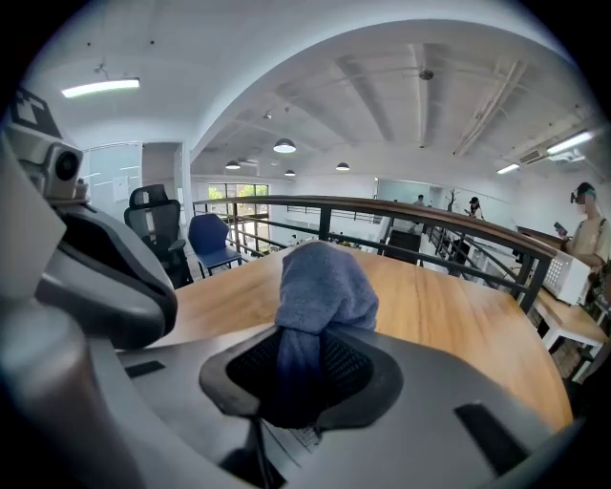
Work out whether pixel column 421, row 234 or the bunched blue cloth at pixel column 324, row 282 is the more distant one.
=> The farther one is pixel column 421, row 234.
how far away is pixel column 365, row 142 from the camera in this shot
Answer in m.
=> Maybe 4.582 m.
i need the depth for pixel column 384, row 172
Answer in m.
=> 4.804 m.
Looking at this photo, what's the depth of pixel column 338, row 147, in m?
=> That's 5.286 m.
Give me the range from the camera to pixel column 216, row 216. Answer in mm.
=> 1365 mm.
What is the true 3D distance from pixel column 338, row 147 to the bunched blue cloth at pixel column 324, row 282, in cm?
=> Roughly 692.3 cm in a straight line.
